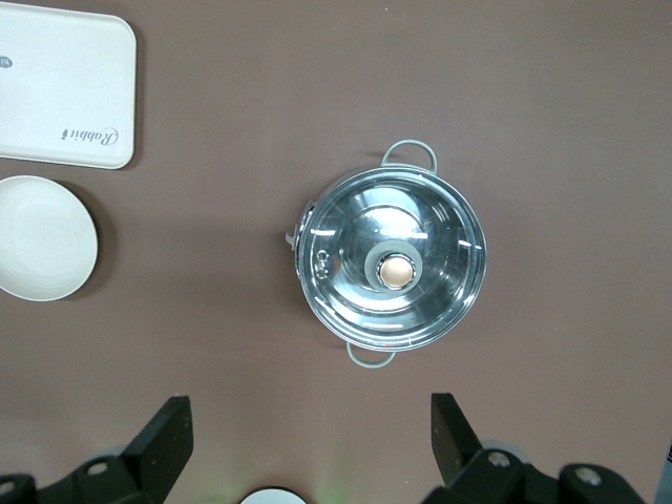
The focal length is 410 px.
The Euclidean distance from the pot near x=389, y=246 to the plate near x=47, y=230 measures twenty-two inches.
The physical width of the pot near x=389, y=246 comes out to nine inches.
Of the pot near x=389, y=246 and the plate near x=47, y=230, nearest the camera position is the pot.
